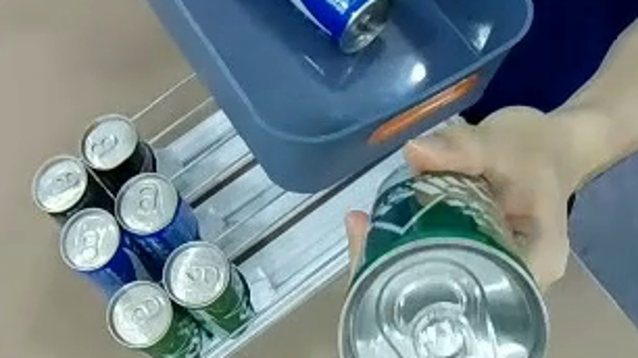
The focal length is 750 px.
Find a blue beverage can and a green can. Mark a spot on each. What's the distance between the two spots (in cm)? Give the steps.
Blue beverage can: pixel (155, 217), depth ≈ 56.2 cm
Green can: pixel (146, 323), depth ≈ 53.6 cm
Difference across the image ≈ 8.1 cm
Depth difference = 56.2 - 53.6 = 2.6 cm
Straight-line distance = √(difference across the image² + depth difference²) = √(8.1² + 2.6²) = 8.5 cm
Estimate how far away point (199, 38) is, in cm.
42.4
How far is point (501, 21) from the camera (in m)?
0.491
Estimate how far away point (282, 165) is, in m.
0.438
